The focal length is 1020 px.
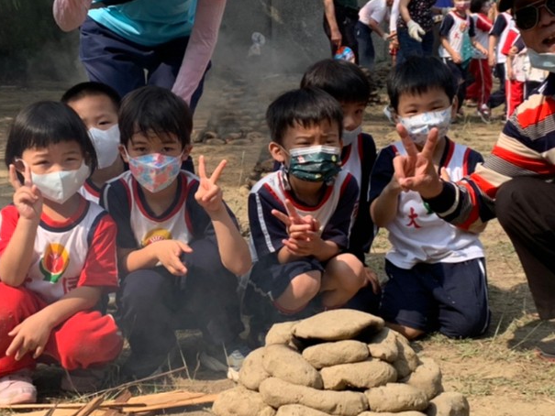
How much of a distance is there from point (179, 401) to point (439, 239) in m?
1.45

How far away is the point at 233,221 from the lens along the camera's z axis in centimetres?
360

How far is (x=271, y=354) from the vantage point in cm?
209

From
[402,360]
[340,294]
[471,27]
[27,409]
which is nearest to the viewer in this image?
[402,360]

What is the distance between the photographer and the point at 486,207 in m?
3.74

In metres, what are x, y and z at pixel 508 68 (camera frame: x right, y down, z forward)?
(1.62, -0.98, 7.21)

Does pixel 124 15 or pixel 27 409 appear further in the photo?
pixel 124 15

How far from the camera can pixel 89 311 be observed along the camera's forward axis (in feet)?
11.4

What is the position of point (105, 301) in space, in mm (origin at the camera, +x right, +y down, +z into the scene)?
(-623, 341, 3686)

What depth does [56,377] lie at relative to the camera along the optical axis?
372cm

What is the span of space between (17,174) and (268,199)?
38.4 inches

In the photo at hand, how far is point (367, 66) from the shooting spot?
47.8 feet

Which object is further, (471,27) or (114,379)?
(471,27)

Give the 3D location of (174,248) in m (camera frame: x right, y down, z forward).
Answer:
(-0.36, 0.14, 3.60)

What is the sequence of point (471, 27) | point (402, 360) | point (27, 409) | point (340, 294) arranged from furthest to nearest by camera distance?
point (471, 27)
point (340, 294)
point (27, 409)
point (402, 360)

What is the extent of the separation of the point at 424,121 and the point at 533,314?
1.03 meters

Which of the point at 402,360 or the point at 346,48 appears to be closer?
the point at 402,360

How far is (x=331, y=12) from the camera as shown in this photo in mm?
10780

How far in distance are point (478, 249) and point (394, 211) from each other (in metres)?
0.40

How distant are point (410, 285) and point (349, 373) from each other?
7.57ft

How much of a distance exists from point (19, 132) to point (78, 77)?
13901 mm

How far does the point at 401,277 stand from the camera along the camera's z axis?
4314 mm

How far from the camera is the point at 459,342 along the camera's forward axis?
4.17m
